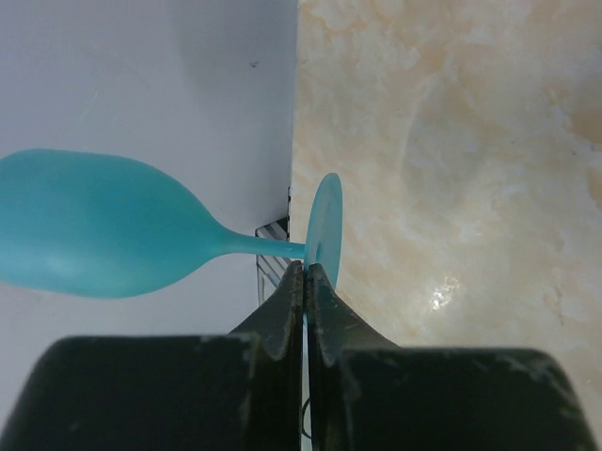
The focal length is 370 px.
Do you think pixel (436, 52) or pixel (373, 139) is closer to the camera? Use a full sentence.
Looking at pixel (436, 52) and pixel (373, 139), what sits nearer the lens is pixel (436, 52).
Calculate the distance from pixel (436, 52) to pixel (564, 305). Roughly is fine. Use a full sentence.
The estimated distance from pixel (564, 305) to pixel (436, 52) is 13 centimetres.
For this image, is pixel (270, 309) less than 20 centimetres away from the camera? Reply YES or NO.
YES
